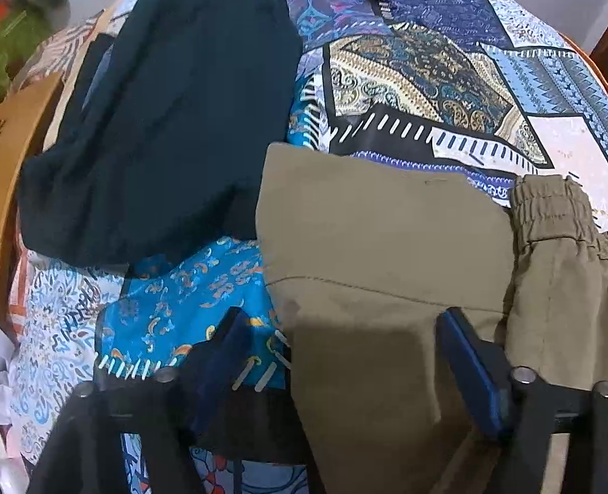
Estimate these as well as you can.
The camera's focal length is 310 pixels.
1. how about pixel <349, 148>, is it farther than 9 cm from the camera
yep
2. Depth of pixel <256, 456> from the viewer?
9.5 cm
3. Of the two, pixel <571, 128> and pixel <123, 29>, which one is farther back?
pixel <571, 128>
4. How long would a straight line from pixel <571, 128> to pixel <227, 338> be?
39.7 cm
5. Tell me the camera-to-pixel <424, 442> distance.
8.9 cm
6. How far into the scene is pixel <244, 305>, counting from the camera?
13.3 cm
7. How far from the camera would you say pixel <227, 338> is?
9.6 cm
